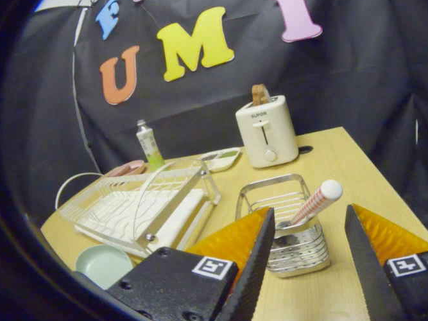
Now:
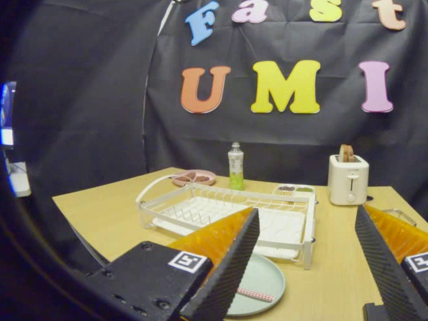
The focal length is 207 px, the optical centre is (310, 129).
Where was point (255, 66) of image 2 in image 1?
[159, 34]
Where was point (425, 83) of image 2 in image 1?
out of view
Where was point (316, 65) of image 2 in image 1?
[220, 10]
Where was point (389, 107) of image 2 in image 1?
[317, 31]
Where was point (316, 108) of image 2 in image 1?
[229, 55]
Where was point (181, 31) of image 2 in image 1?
[93, 31]
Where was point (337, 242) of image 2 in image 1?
hidden
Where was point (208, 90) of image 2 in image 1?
[124, 75]
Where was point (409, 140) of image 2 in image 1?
[355, 67]
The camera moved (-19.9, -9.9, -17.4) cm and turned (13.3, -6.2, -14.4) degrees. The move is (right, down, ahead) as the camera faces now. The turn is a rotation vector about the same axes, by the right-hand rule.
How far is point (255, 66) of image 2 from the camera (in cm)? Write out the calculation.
In image 1: (159, 34)
Lens distortion: too large to triangulate
Depth ≈ 100.4 cm
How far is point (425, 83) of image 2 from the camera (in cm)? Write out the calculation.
In image 1: out of view, so can't triangulate
Depth ≈ 95.0 cm
